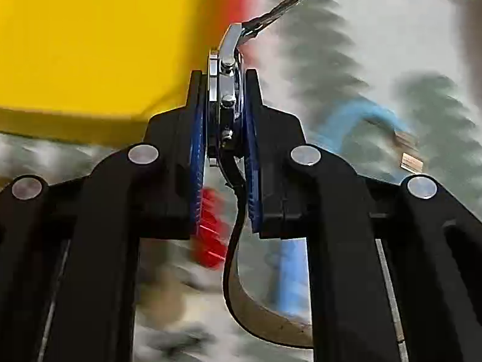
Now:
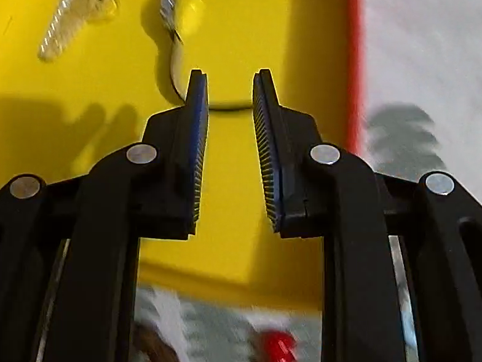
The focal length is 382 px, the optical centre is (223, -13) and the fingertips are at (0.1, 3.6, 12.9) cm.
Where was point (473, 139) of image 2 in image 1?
[373, 1]
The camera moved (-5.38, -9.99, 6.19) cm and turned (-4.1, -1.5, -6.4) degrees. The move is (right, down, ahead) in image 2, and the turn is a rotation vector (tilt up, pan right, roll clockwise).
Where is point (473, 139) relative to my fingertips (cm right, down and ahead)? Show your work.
Match in image 1: (373, 1)
Lens distortion: too large to triangulate
Estimated depth ≈ 20.5 cm
Right of the camera ≈ 17.1 cm
Down from the camera ≈ 10.4 cm
From the fingertips = (right, down, depth) − fingertips = (17.1, 10.4, 20.5) − (0.1, 3.6, 12.9) = (17.0, 6.8, 7.6) cm
Between the fingers? no
